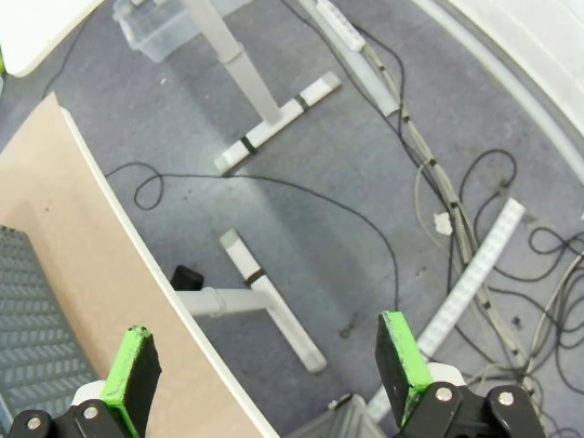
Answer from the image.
Query: How distant is the surface at column 77, row 56 from the surface at column 101, row 251 (m)? Number only.
Result: 1.74
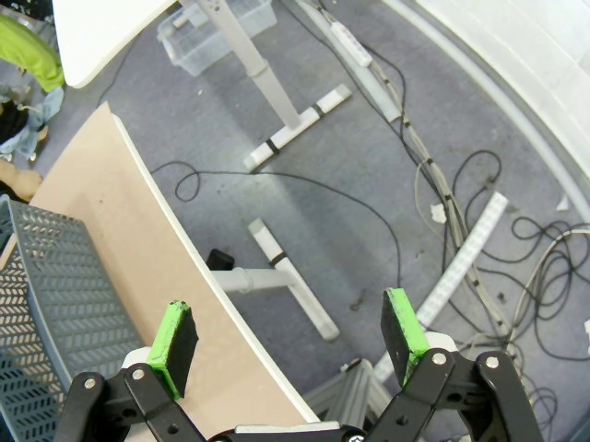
Query: How distant is the surface at column 153, row 325 from the surface at column 137, row 66 (m)? Number only.
Result: 1.76
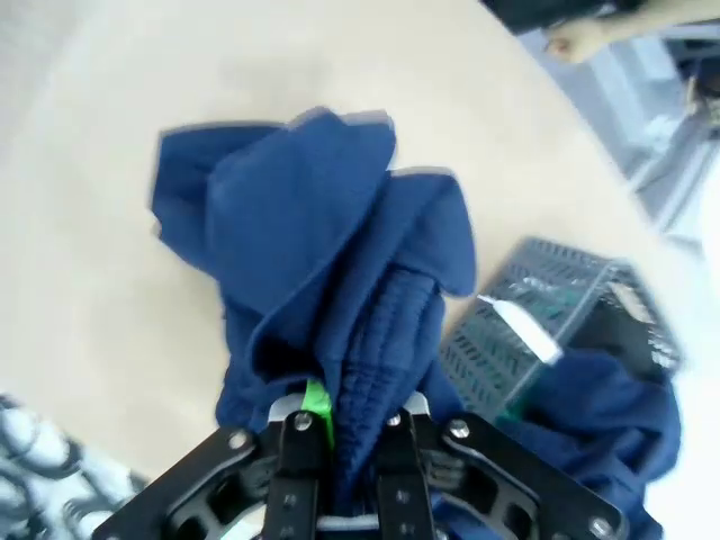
Query: How distant is the surface at column 519, row 215 from the surface at column 593, row 143 (m)? Number only.
Result: 0.12
